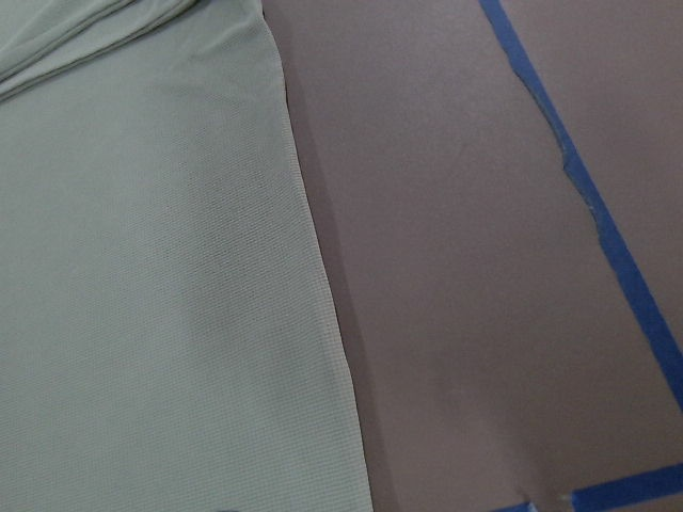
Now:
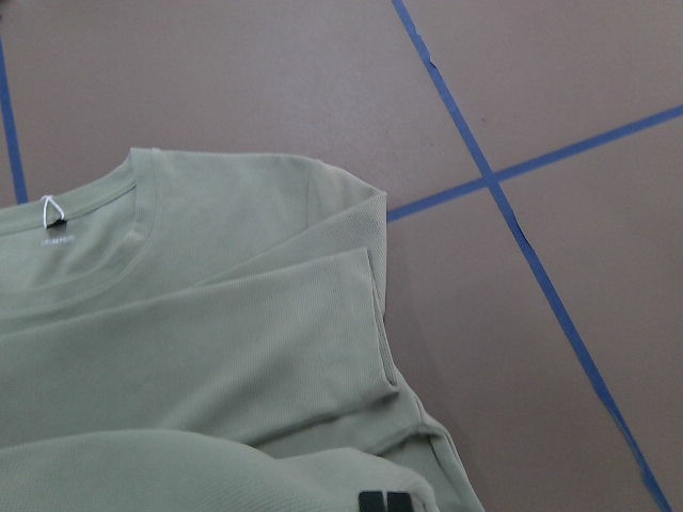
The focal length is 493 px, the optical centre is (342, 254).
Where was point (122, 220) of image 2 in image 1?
out of view
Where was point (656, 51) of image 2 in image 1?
out of view
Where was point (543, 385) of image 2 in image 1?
[440, 71]
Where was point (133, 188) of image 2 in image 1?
out of view
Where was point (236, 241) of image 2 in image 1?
out of view
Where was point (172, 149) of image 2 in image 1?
out of view
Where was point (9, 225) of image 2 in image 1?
out of view
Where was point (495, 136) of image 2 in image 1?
out of view
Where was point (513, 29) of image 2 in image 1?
out of view
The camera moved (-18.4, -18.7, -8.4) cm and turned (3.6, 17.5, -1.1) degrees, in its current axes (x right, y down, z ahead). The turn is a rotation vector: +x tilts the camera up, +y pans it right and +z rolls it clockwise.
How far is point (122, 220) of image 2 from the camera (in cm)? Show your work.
In image 1: out of view, so can't triangulate
Depth ≈ 43.1 cm
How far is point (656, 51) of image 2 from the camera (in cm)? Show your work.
In image 1: out of view, so can't triangulate
Depth ≈ 47.8 cm
